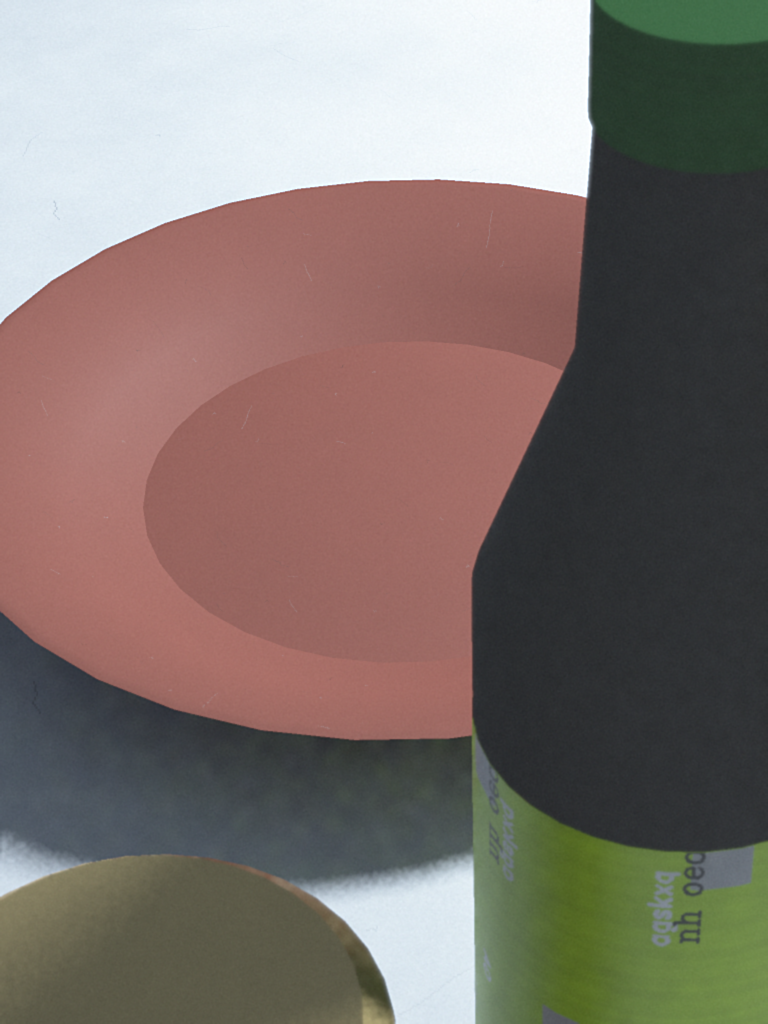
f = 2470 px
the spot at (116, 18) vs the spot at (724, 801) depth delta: 18in.
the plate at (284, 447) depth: 24in.
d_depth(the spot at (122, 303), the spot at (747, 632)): 12in.
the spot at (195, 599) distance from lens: 22in.
